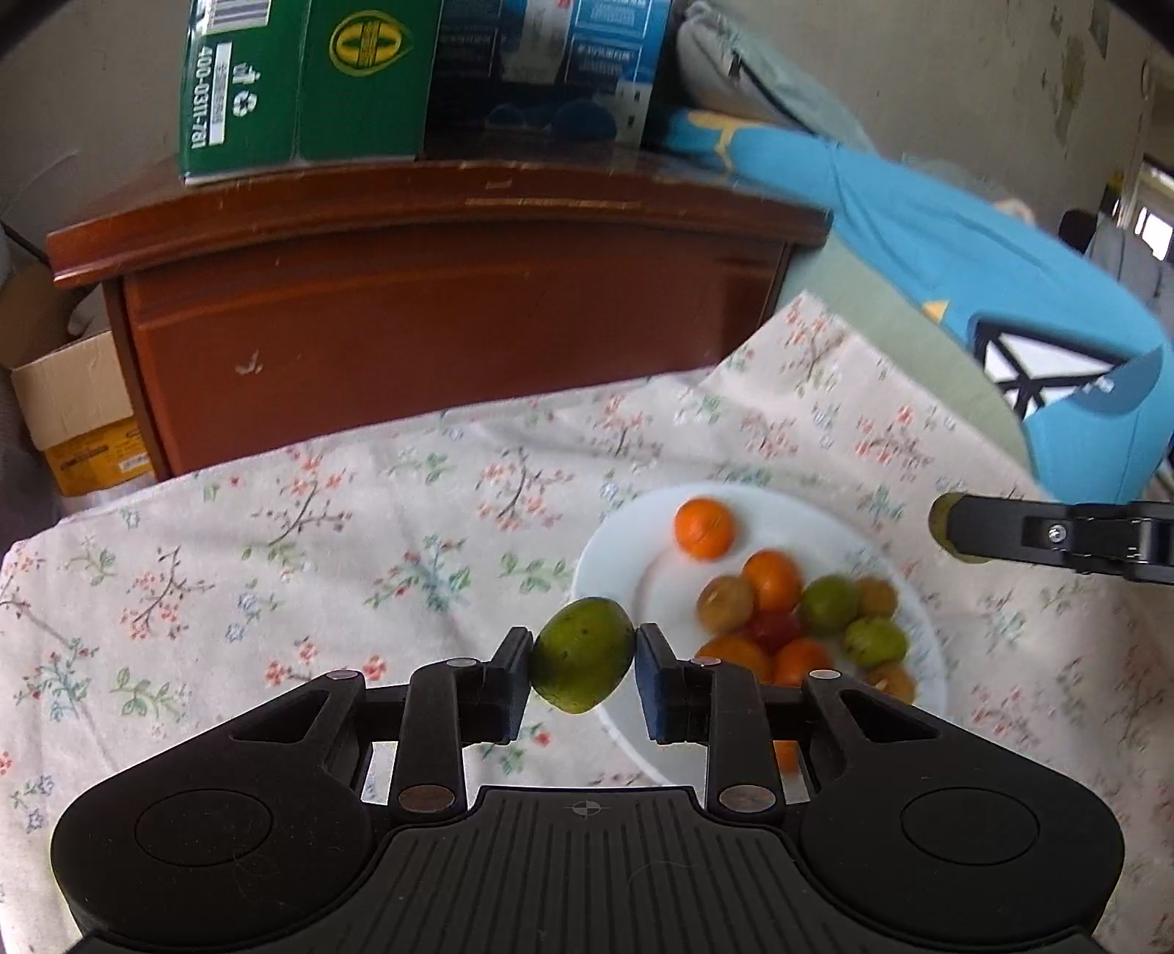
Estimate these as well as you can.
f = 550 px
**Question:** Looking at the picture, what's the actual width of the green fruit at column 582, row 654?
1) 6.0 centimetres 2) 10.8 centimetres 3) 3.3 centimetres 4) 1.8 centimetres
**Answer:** 3) 3.3 centimetres

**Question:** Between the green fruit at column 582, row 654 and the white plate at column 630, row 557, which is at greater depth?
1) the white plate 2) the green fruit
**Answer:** 1) the white plate

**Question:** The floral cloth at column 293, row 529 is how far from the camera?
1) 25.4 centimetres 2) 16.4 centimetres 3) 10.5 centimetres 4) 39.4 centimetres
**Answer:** 1) 25.4 centimetres

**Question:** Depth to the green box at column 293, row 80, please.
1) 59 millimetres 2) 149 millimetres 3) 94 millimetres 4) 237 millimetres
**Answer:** 2) 149 millimetres

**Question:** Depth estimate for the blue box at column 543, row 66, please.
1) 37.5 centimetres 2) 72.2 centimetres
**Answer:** 1) 37.5 centimetres

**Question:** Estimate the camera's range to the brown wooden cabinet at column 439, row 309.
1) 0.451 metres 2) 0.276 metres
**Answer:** 2) 0.276 metres

